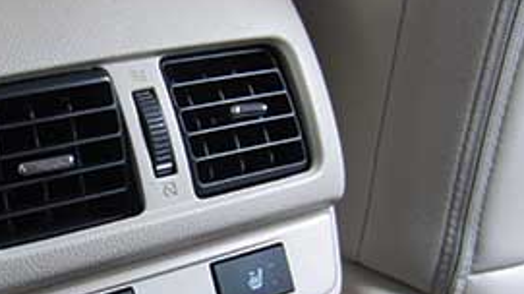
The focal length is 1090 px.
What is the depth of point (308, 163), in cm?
49.6
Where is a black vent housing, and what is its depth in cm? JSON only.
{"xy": [47, 157], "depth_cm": 44.0}
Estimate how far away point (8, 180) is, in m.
0.434
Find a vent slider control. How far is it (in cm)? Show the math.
Location: (155, 132)
Edge pixels: (145, 89), (167, 175)
Apparent size = √((167 − 145)² + (175 − 89)²) = 89 px
Real size ≈ 3.7 cm
Depth = focal length × real size / apparent size = 1090 × 3.7 / 89 = 45.3 cm
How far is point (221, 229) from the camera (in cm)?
47.2
